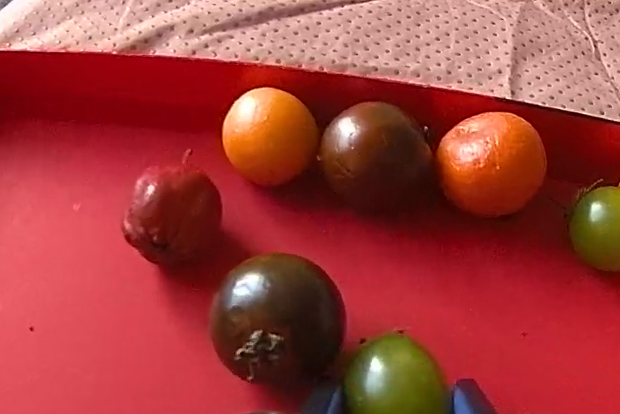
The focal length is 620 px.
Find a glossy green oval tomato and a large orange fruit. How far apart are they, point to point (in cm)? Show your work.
Glossy green oval tomato: pixel (396, 394), depth ≈ 14.0 cm
Large orange fruit: pixel (493, 157), depth ≈ 21.0 cm
Offset across the image ≈ 7.2 cm
Depth offset = 21.0 − 14.0 = 7.0 cm
Distance = √(offset across the image² + depth offset²) = √(7.2² + 7.0²) = 10.0 cm
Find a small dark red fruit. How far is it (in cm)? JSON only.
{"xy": [175, 214], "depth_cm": 17.8}
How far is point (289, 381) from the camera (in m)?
0.16
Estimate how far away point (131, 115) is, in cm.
23.0
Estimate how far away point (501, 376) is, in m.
0.19
